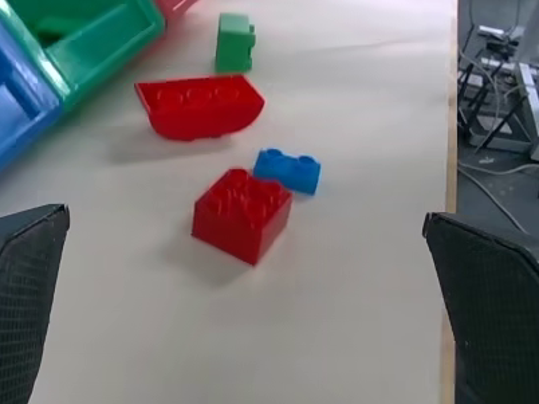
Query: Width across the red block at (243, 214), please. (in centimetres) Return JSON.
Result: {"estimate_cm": 3.5}
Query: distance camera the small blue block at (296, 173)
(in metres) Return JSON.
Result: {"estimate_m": 0.251}
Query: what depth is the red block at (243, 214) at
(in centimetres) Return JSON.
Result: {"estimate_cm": 21.2}
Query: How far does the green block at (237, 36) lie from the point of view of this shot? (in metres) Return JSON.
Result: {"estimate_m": 0.338}
